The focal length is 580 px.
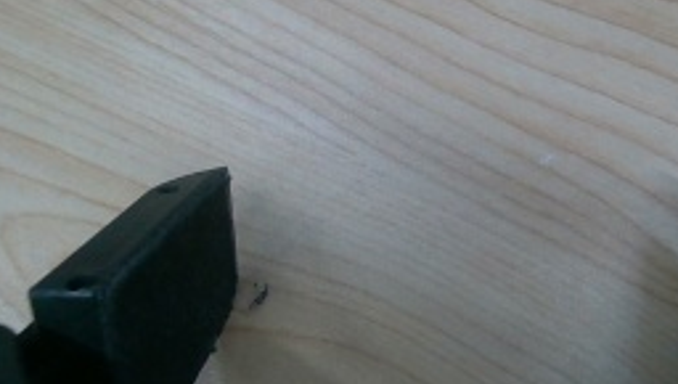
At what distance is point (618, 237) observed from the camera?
4.06 inches

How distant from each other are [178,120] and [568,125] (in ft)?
0.266

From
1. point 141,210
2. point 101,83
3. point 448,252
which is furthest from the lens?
point 101,83

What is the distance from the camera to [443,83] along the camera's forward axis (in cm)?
12.1

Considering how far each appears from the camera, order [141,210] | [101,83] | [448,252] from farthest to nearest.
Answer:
[101,83], [448,252], [141,210]

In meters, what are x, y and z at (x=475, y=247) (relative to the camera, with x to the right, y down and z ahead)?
(0.026, 0.010, 0.106)

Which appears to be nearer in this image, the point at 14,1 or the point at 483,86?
the point at 483,86

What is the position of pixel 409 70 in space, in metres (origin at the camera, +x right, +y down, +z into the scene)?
(0.016, -0.026, 0.124)

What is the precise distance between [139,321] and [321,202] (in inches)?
2.00

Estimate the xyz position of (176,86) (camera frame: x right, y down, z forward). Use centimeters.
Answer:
(-3.5, -2.3, 12.9)

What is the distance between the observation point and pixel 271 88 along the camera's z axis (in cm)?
12.6

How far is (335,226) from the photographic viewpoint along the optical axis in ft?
0.365

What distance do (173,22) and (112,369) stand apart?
0.306 ft

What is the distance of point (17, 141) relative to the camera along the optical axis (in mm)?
127

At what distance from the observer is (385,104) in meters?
0.121

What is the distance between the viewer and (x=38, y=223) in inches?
4.67

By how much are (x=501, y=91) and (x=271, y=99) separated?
0.049 meters

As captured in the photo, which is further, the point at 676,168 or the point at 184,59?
the point at 184,59

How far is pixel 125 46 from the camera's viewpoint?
0.445ft

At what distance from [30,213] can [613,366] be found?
0.369ft

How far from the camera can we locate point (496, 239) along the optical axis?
10.6 cm

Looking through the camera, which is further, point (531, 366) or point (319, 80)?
point (319, 80)
